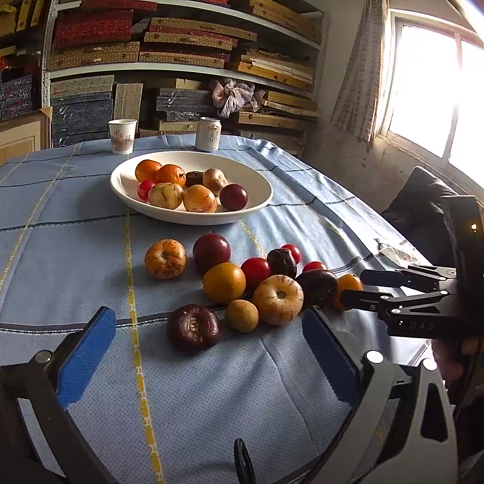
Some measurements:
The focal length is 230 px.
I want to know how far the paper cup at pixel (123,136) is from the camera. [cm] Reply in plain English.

The paper cup at pixel (123,136) sits 47.4 centimetres from the camera.

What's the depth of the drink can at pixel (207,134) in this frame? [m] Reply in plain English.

Seen from the camera, the drink can at pixel (207,134) lies at a depth of 0.548 metres.

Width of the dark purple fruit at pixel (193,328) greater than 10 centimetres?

no

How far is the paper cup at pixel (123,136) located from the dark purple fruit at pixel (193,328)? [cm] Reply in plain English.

distance from the paper cup at pixel (123,136) to the dark purple fruit at pixel (193,328) is roughly 48.6 centimetres

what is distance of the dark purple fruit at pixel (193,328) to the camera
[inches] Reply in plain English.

In camera coordinates, the dark purple fruit at pixel (193,328) has a depth of 6.4 inches.

